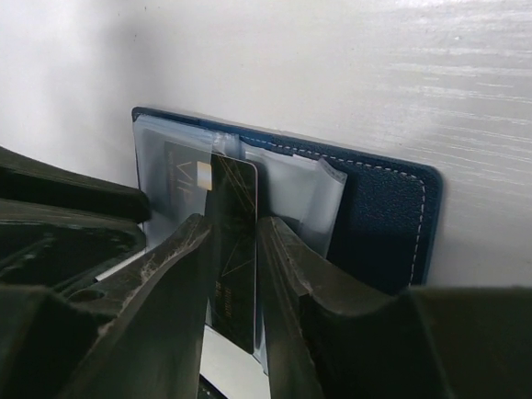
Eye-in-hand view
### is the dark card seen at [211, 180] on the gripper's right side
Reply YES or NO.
NO

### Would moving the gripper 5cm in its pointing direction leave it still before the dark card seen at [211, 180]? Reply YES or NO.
NO

